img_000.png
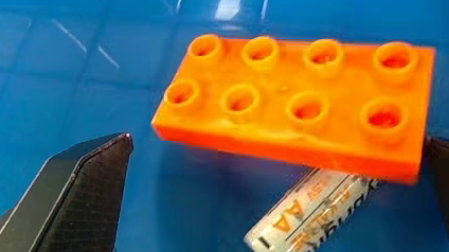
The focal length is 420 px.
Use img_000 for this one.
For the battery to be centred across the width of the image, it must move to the left.
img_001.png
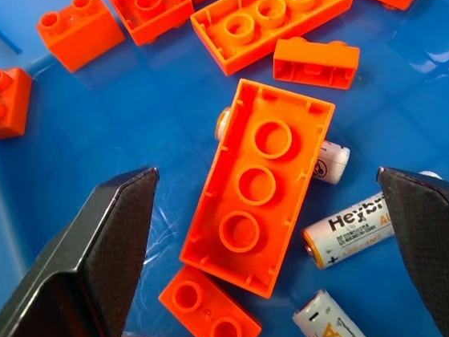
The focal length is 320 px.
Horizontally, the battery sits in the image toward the right.
